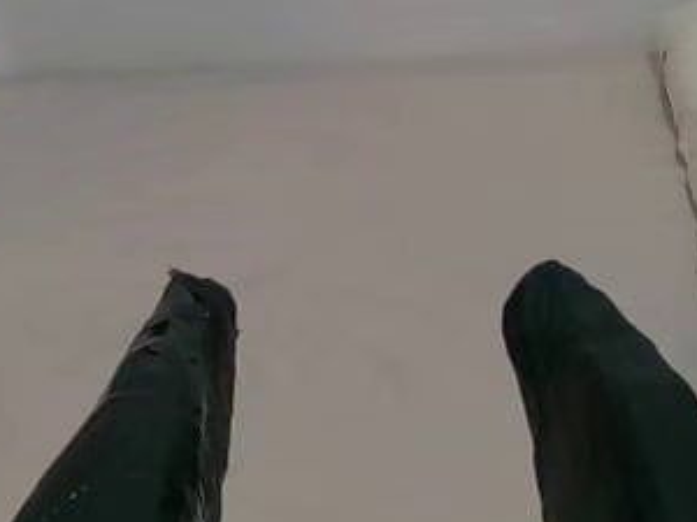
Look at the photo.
How far is the bare sheet at (382, 172) from the point at (170, 353)?
77.7 cm

How far apart are the point at (579, 377) and the point at (688, 244) in real space, point to point?
69.0 cm

For this image, is the point at (142, 379) less than 3.4 cm away from the camera? Yes or no?
no

what depth is the point at (579, 377) at
8.9 cm

What is the distance between the point at (528, 244) and the point at (658, 133), measured point to point?
19.2 cm

